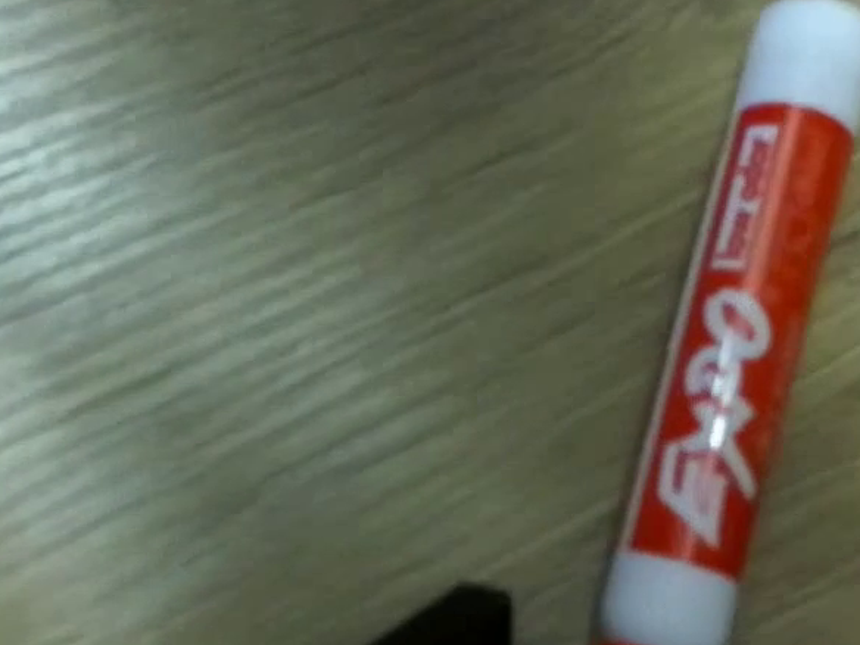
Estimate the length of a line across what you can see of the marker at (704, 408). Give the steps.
True size ≈ 1.7 cm
Edge pixels: (657, 396), (781, 429)
Apparent size = √((781 - 657)² + (429 - 396)²) = 128 px
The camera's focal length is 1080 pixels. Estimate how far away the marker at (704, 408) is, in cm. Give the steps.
Distance from the camera = focal length × true size / apparent size = 1080 × 1.7 / 128 = 14.3 cm
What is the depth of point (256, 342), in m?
0.14
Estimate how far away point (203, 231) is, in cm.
14.5
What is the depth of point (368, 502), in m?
0.14
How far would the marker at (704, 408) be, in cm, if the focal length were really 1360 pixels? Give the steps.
Distance from the camera = focal length × true size / apparent size = 1360 × 1.7 / 128 = 18.1 cm
